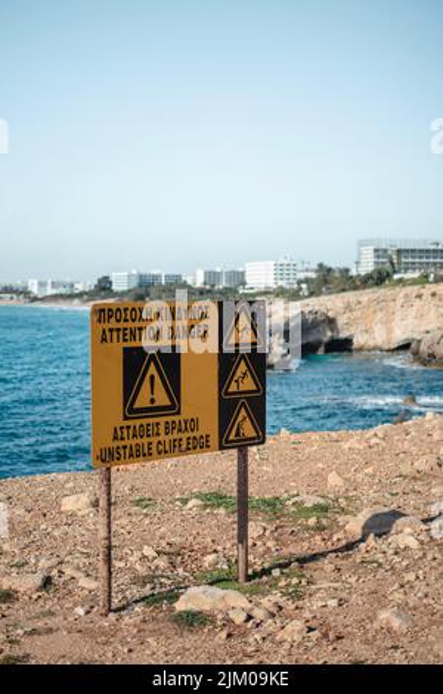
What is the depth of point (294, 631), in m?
6.664
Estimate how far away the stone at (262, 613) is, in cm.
714.5
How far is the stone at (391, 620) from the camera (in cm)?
680.5
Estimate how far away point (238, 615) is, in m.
7.090
